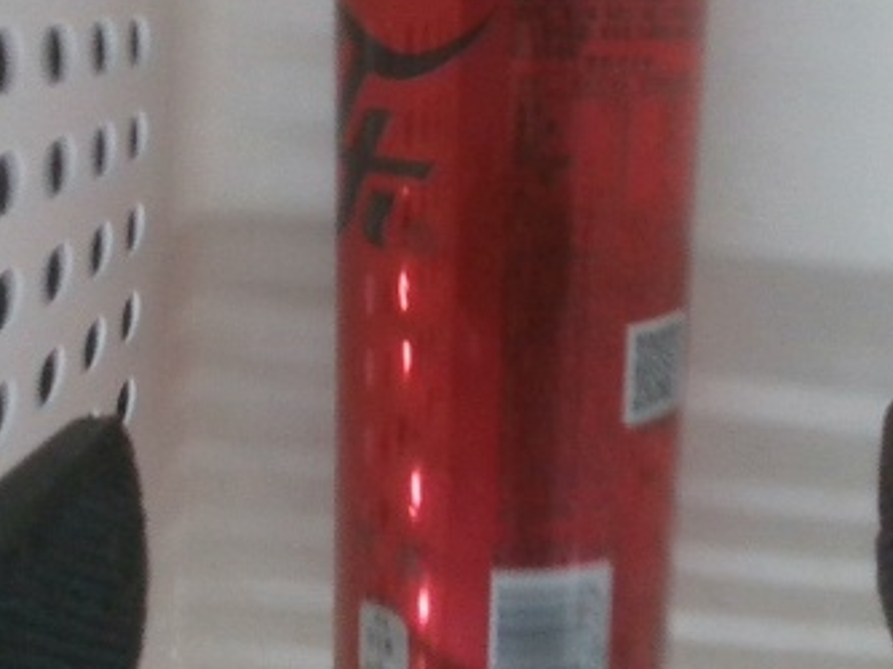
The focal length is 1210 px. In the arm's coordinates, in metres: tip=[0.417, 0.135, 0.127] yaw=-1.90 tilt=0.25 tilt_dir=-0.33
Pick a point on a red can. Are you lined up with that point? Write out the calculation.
Red can: at (522, 242)
Spot straight below the gripper: (511, 363)
Error right in the picture ≈ 0.002 m
Error up in the picture ≈ 0.018 m
Picture right, in the arm's axes = (cos(yaw), sin(yaw)) = (cos(-1.90), sin(-1.90)) = (-0.323, -0.946)
Picture up, in the arm's axes = (-sin(yaw), cos(yaw)) = (0.946, -0.323)
Move = error right · picture right + error up · picture up = 0.002 · (-0.323, -0.946) + 0.018 · (0.946, -0.323) = (0.016, -0.008) m
New position = tip + move = (0.417, 0.135) + (0.016, -0.008) = (0.433, 0.127) m
Length of the move = √(0.016² + (-0.008)²) = 0.018 m
Lined up (within 0.02 m)? 0.018 < 0.02, so yes
